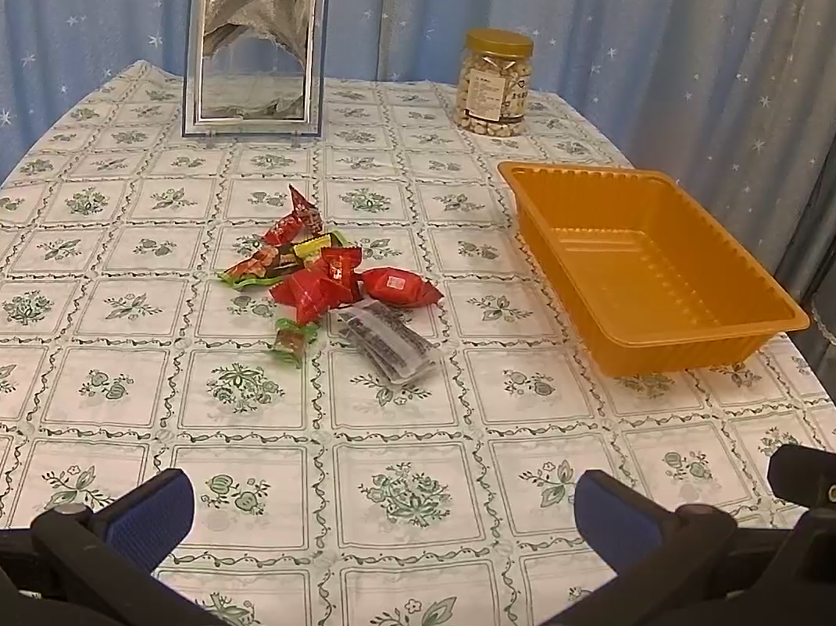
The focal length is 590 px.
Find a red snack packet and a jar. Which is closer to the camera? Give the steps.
Red snack packet: at (401, 288), depth ≈ 44.3 cm
Jar: at (498, 69), depth ≈ 71.0 cm
Comparison: 44.3 < 71.0
Closer: red snack packet
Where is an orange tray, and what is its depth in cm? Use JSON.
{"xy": [654, 285], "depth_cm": 53.0}
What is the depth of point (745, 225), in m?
1.285
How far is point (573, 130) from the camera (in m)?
0.807
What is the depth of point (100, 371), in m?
0.383
